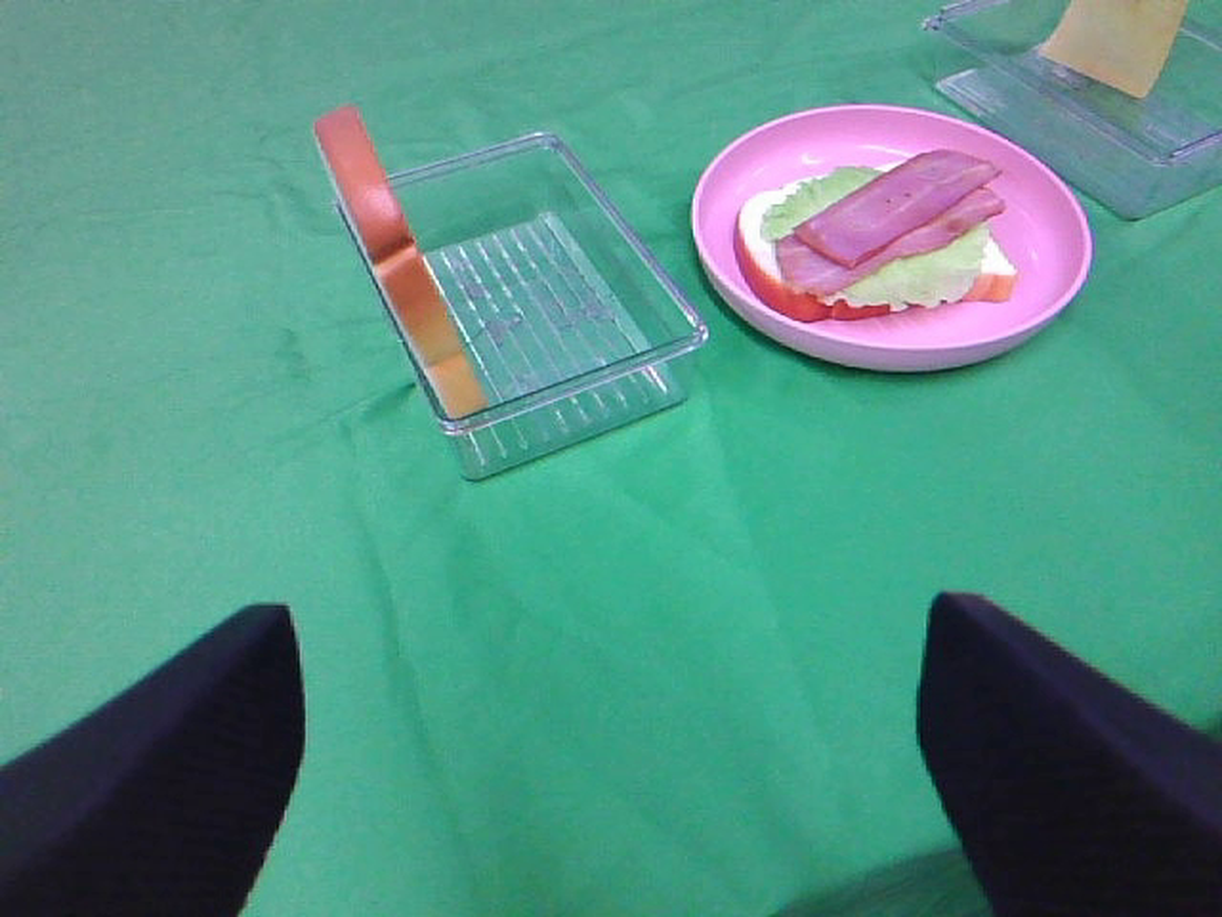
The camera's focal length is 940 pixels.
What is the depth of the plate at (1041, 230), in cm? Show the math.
Physical span ≈ 20.7 cm
Opposite edges: (695, 238), (1091, 238)
Span in pixels = 1091 - 695 = 396 px
Depth = focal length × physical span / span in pixels = 940 × 20.7 / 396 = 49.1 cm
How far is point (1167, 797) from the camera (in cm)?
7.4
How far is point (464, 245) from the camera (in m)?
0.559
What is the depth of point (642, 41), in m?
0.710
